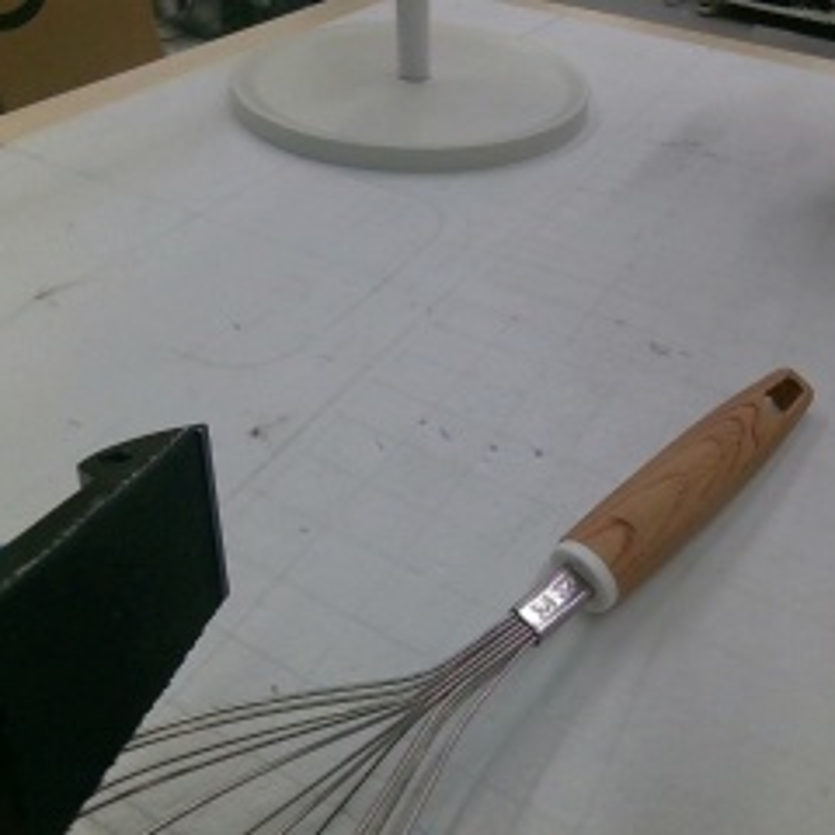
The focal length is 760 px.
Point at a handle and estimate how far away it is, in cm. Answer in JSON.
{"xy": [683, 488], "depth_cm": 20.9}
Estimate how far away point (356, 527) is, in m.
0.215
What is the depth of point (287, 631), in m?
0.190
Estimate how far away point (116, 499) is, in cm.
7.2
